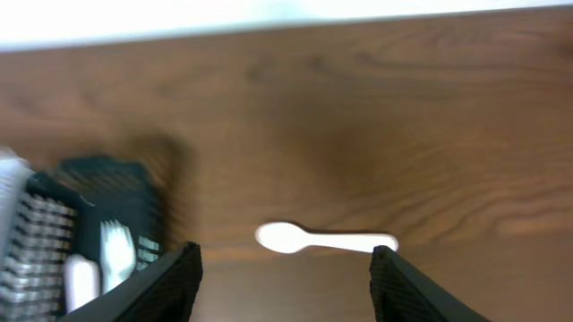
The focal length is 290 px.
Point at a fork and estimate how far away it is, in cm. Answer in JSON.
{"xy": [118, 250], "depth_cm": 31.9}
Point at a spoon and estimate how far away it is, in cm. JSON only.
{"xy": [281, 236], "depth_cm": 34.0}
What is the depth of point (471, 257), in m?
0.34
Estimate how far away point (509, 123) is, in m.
0.40
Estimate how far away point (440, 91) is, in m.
0.41
